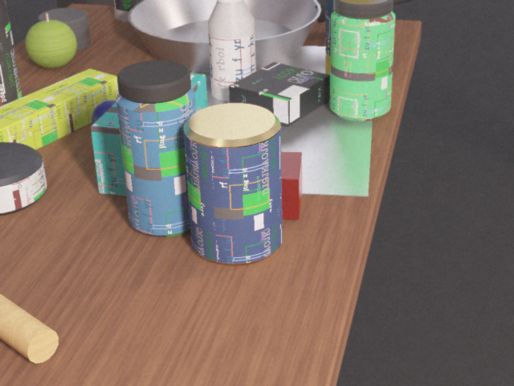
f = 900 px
distance from the jar at [361, 59] to the pan at [194, 28]? Round it. Answer: 0.36 meters
Let me know whether the can at [234, 182] is farther from the camera than 1 meter. Answer: no
What is the distance between the camera and the pan at [194, 28]? Round it. Answer: 1.20 meters
Is it the case that the spot at pixel [38, 322] lies farther from the camera than the box at [283, 91]? Answer: no
closest to cam between the spot at pixel [321, 0] and the jar at [361, 59]? Answer: the jar at [361, 59]
depth from camera for the spot at pixel [29, 14]
Round it. Answer: 3.92 meters
Any idea how far the box at [283, 91] is from the can at [234, 182]? Round it. Answer: 0.29 meters
Could you estimate how much farther the spot at pixel [382, 68] is from the camera than the spot at pixel [230, 129]? Round it. Answer: 0.24 meters
